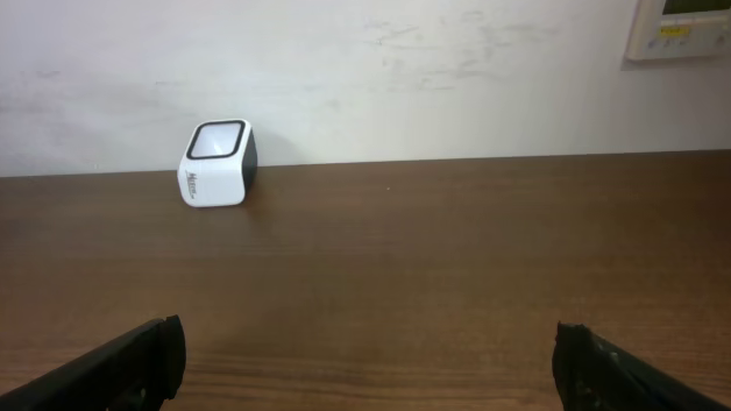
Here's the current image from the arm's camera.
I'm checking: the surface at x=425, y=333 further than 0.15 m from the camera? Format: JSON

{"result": true}

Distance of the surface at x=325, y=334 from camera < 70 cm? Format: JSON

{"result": true}

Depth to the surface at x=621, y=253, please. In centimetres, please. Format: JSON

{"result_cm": 38.4}

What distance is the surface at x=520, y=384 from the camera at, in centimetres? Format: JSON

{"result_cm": 26.5}

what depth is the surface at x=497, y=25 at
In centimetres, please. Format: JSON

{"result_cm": 51.7}

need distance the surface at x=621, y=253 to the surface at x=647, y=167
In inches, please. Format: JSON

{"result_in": 9.8}

